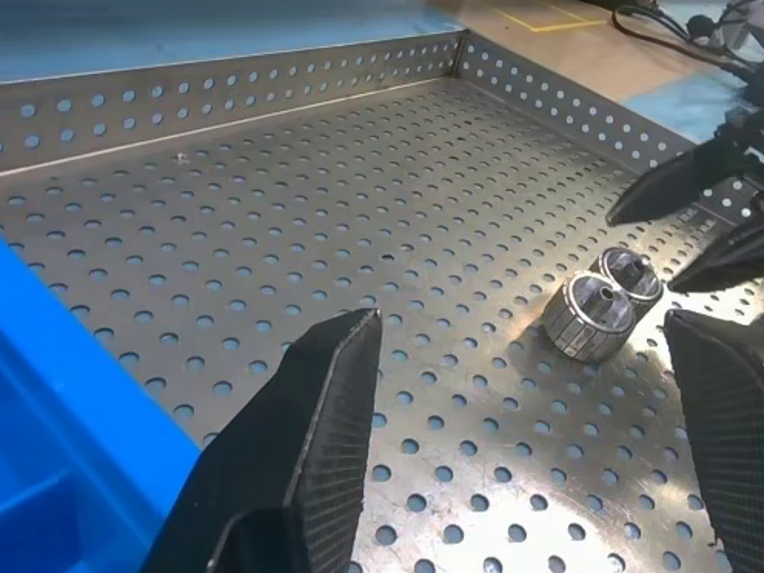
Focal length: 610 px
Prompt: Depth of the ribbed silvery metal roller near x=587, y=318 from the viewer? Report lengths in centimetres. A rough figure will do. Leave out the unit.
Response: 25

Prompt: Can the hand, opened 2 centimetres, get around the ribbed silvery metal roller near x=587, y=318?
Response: No

